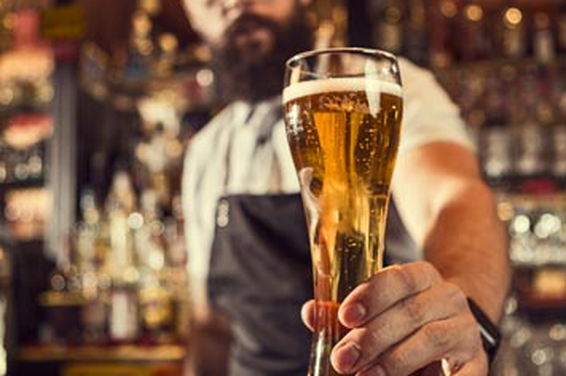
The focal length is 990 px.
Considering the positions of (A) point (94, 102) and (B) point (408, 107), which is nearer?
(B) point (408, 107)

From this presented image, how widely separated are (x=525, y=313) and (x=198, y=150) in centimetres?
188

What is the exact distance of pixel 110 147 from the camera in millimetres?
4188

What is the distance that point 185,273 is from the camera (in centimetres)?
370

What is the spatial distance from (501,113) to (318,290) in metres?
3.03

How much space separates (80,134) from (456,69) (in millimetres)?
1526

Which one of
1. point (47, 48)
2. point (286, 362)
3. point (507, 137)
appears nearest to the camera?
point (286, 362)

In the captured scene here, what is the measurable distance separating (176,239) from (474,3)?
4.85ft

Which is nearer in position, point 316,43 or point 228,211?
point 228,211

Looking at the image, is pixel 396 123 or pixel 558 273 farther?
pixel 558 273

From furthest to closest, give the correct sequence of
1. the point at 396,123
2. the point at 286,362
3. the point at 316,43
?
the point at 316,43 > the point at 286,362 > the point at 396,123

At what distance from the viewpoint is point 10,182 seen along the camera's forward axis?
4227 mm

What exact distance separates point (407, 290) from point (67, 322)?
3.08 m

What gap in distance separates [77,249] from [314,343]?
316 cm

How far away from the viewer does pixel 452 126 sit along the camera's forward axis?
1683 mm

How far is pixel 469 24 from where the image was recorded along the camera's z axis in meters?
3.78

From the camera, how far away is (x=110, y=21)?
4.22m

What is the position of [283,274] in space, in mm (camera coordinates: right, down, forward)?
(0, 154, 1760)

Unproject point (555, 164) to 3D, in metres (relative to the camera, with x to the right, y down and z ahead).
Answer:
(0.99, -0.08, 3.54)

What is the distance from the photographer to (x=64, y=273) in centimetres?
385

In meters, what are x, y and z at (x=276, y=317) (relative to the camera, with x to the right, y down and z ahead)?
(-0.01, 0.23, 1.73)

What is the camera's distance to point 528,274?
11.8 ft

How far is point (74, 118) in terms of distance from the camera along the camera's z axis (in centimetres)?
401
